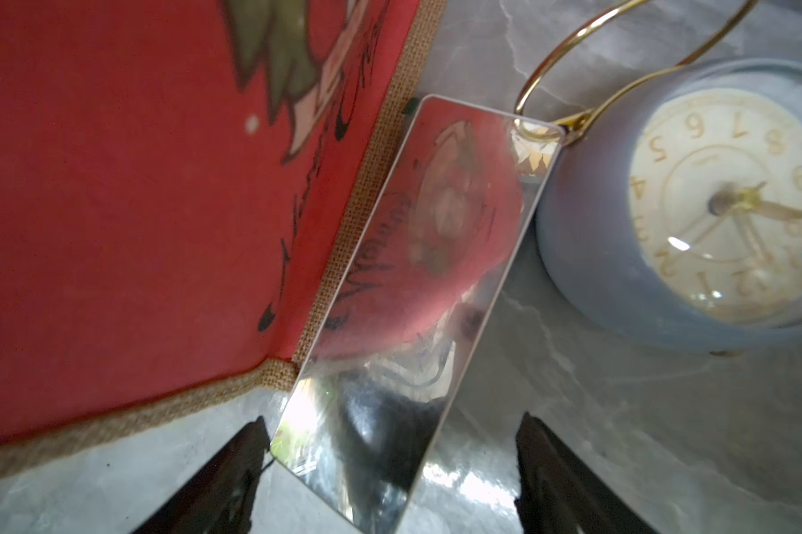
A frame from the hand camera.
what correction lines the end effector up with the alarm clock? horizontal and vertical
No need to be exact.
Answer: Move the gripper 90 mm right and 61 mm up.
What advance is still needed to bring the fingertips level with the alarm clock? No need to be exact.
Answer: The alarm clock: 29 mm.
